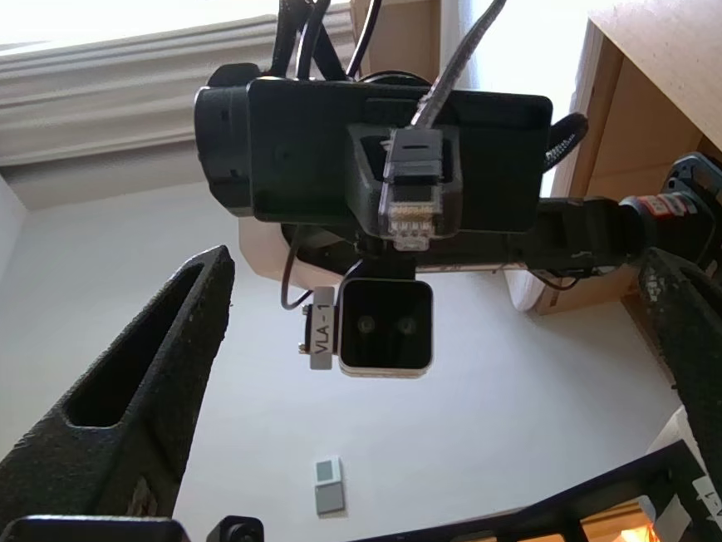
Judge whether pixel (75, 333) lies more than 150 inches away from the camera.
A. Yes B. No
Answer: B. No
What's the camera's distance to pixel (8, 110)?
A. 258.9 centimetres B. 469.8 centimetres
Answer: A. 258.9 centimetres
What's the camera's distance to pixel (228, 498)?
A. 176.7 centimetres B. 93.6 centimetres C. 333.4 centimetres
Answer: A. 176.7 centimetres
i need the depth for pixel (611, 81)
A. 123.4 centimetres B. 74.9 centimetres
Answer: A. 123.4 centimetres
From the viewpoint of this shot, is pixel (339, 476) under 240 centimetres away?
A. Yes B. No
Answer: A. Yes
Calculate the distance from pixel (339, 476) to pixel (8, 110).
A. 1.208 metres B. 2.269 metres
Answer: B. 2.269 metres
